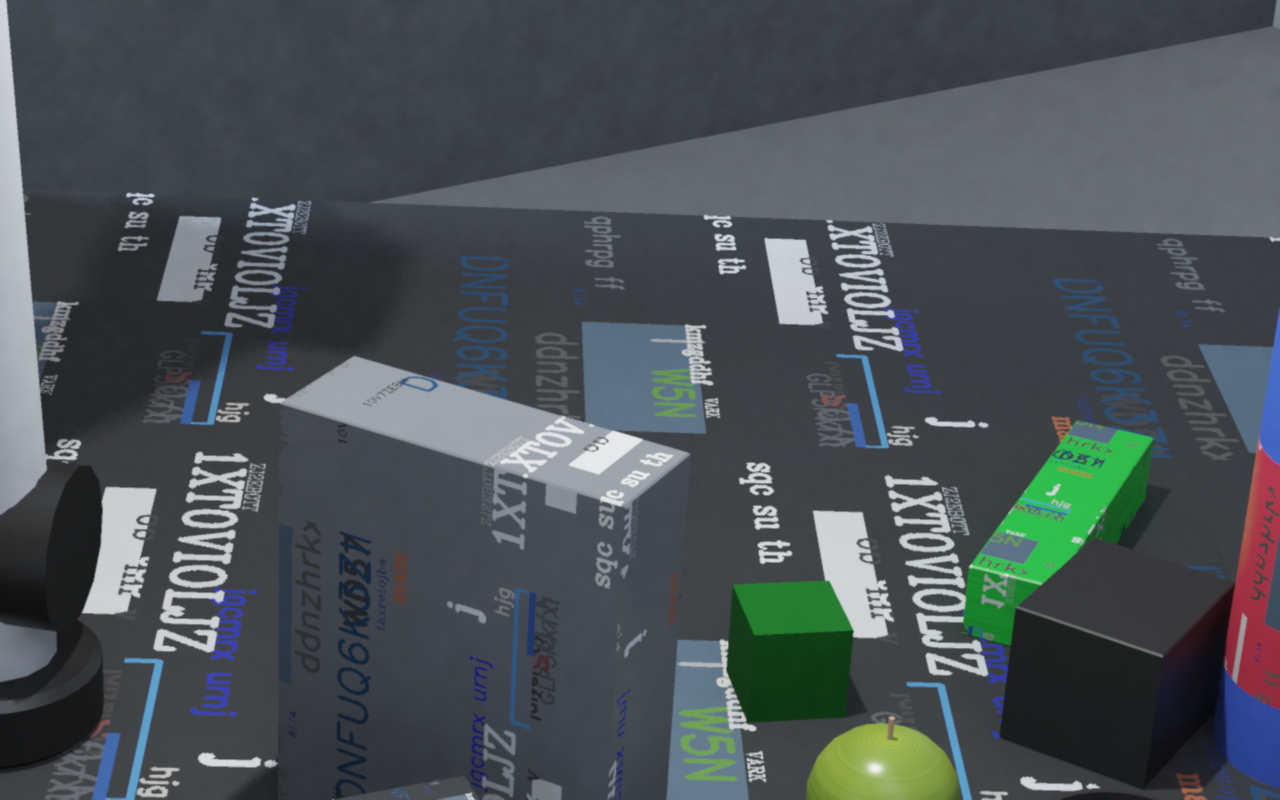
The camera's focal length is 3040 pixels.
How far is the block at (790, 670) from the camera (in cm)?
144.2
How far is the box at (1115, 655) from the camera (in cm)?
147.9
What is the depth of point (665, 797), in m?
1.30
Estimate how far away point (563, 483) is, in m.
1.20
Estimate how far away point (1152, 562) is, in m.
1.43
